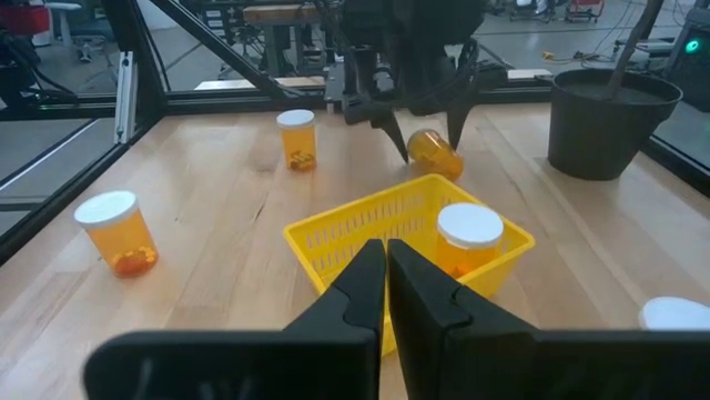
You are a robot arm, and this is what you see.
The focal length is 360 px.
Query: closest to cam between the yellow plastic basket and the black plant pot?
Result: The yellow plastic basket
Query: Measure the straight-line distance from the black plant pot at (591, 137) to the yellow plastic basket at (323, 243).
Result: About 31.4 centimeters
